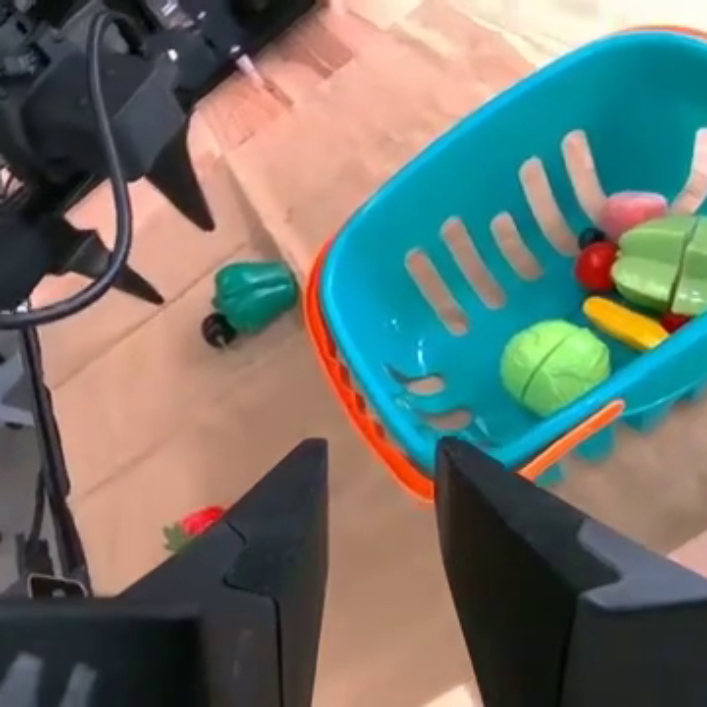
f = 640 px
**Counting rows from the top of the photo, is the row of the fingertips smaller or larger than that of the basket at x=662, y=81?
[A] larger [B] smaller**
[A] larger

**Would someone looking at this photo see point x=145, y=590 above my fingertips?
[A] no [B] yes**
[A] no

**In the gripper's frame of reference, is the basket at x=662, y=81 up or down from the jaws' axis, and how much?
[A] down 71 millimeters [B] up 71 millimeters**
[B] up 71 millimeters

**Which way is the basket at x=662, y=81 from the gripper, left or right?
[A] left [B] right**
[B] right

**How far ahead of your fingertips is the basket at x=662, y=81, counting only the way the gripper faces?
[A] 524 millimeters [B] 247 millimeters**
[B] 247 millimeters

